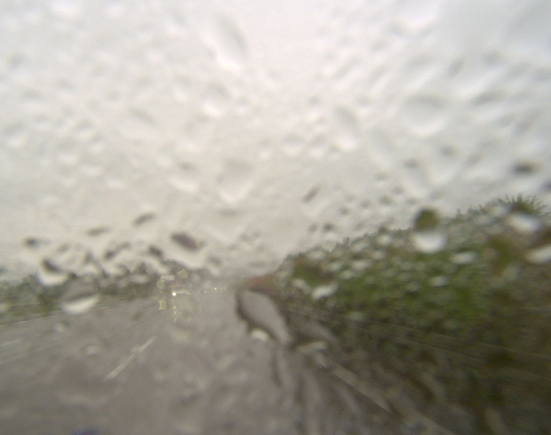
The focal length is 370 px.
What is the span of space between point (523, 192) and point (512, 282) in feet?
150

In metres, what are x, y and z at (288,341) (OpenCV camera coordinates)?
(0.32, 3.57, 10.32)

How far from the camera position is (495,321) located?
178 inches

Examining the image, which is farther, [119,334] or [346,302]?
[119,334]

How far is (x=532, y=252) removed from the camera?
482 cm

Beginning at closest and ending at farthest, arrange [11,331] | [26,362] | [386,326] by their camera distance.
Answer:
[386,326]
[26,362]
[11,331]

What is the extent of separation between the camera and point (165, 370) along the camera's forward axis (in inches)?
243

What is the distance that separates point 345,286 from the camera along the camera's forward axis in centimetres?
906

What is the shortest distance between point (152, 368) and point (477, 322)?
5.38 metres

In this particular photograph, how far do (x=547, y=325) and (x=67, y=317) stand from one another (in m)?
22.3

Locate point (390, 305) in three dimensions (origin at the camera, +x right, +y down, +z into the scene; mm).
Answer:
(1800, 1469, 6249)

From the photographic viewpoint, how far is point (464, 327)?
4.60m

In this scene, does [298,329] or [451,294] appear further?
[298,329]

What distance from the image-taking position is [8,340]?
34.7 ft

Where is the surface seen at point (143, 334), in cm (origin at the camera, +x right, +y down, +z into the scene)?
(-469, 408, 1188)

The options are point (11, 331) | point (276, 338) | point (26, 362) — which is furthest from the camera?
point (11, 331)

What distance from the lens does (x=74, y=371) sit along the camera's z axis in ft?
21.2

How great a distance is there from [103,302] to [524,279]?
145ft

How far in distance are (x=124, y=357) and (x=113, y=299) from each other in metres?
43.3

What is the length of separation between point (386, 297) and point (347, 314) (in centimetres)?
256

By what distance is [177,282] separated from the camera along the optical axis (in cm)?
6419

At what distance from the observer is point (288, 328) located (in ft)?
40.9
